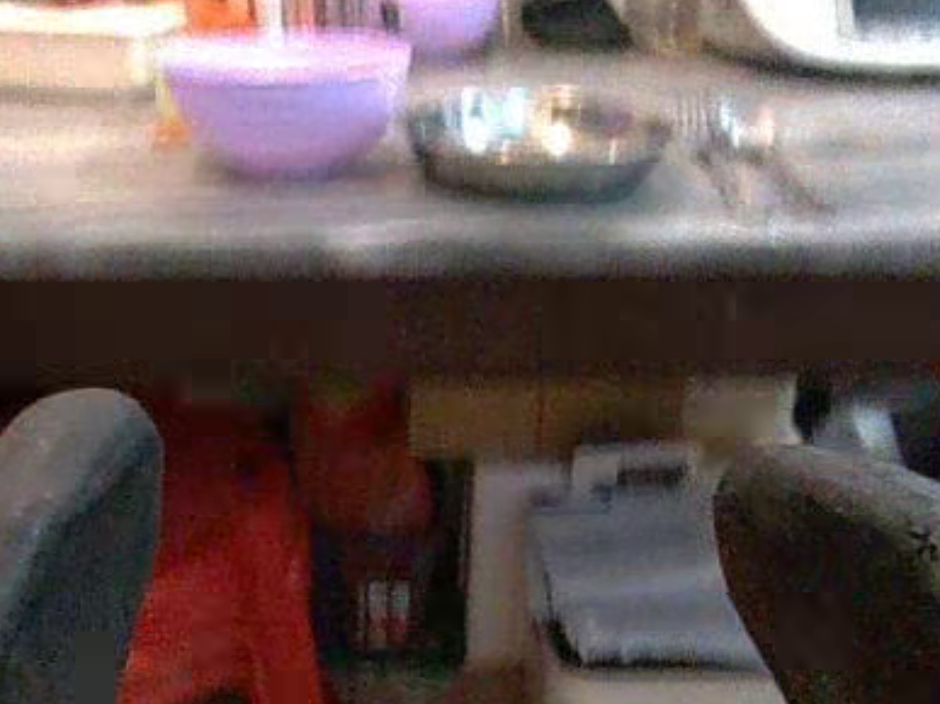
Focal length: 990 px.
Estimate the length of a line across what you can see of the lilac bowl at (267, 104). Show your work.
Physical span ≈ 12.7 cm
Opposite edges: (176, 104), (397, 104)
Span in the image = 397 - 176 = 221 px
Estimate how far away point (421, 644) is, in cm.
123.3
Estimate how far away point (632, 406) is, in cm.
107.3
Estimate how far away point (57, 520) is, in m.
0.073
